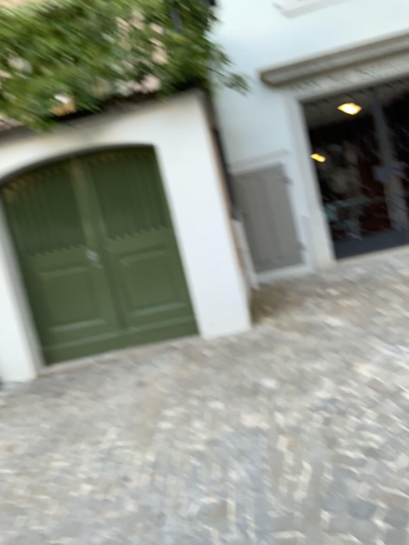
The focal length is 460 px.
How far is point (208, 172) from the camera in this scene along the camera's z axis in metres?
3.97

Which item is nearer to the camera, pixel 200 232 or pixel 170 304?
pixel 200 232

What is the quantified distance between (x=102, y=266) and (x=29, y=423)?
63.3 inches

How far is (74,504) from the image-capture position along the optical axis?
2.21 meters

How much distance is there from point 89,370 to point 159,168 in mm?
1850

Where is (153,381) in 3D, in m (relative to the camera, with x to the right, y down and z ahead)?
(-0.36, 0.83, 3.35)

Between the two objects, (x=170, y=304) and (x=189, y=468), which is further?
(x=170, y=304)

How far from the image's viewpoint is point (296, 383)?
2.77 metres

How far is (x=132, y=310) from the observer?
4.37 meters

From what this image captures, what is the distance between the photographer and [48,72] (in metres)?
3.71

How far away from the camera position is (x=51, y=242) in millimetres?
4355

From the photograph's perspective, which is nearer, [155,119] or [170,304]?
[155,119]

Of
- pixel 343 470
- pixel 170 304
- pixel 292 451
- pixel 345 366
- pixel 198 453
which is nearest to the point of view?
pixel 343 470

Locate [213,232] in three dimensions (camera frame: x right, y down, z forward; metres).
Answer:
(0.08, -0.30, 4.02)

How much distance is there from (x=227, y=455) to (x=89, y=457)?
0.82 meters

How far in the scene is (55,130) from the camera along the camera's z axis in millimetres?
3994

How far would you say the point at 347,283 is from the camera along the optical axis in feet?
14.3

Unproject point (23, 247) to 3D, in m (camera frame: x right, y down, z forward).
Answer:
(-1.71, -0.19, 4.37)

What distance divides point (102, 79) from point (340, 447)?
3.27 m

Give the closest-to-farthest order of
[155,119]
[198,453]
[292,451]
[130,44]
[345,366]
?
[292,451] < [198,453] < [345,366] < [130,44] < [155,119]

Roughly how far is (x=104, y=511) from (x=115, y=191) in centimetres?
283

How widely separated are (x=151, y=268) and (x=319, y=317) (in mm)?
1597

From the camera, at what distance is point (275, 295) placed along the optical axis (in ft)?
15.1
